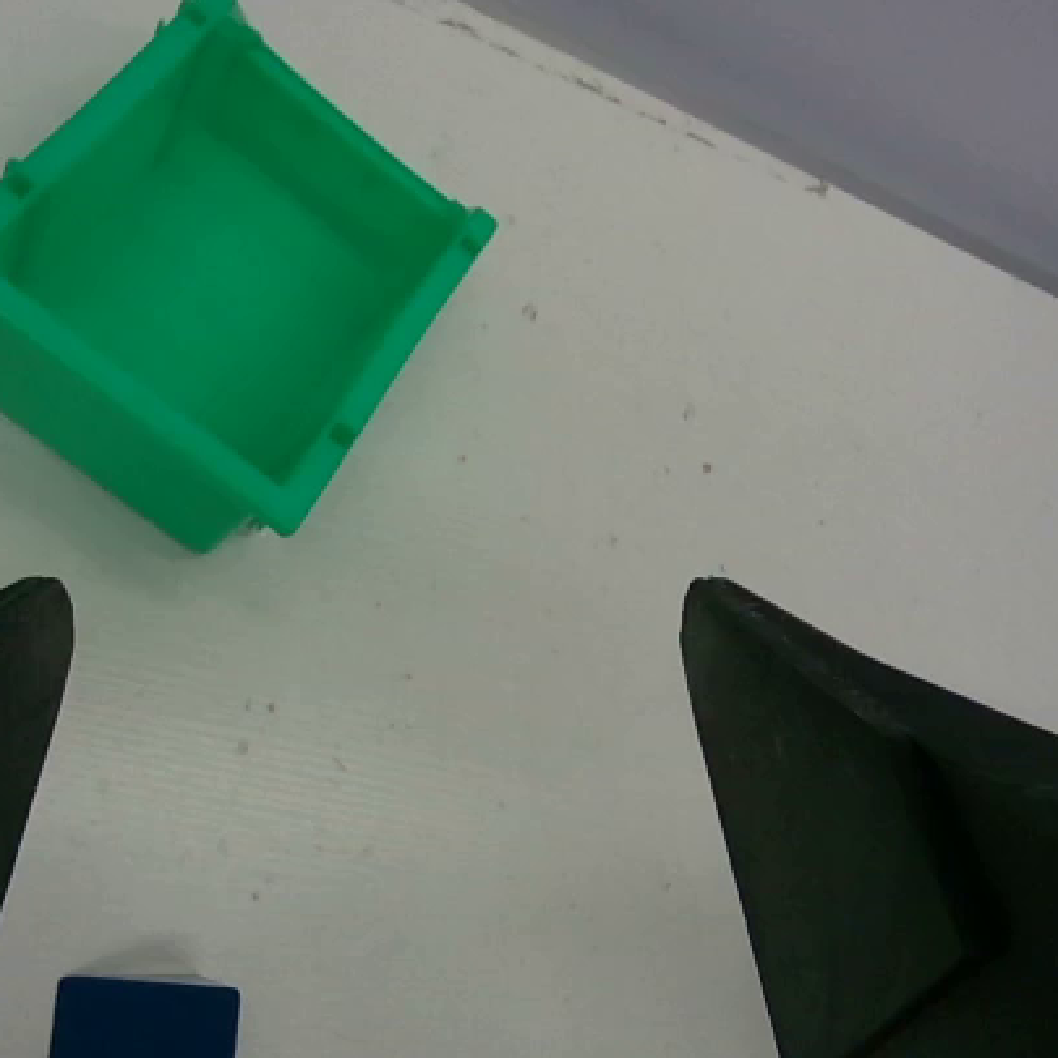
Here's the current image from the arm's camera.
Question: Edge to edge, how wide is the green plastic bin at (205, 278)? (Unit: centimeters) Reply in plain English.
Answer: A grasp on the green plastic bin at (205, 278) requires a jaw opening of about 12.0 cm.

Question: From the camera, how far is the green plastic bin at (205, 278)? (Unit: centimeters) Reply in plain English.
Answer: The camera is separated from the green plastic bin at (205, 278) by 38.5 cm.

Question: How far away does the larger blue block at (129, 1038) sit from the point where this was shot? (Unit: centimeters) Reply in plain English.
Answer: The larger blue block at (129, 1038) is at a depth of 27.6 cm.

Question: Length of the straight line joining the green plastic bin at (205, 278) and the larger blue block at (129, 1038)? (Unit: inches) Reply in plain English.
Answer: Measured point to point, the green plastic bin at (205, 278) and the larger blue block at (129, 1038) are 10.0 in apart.

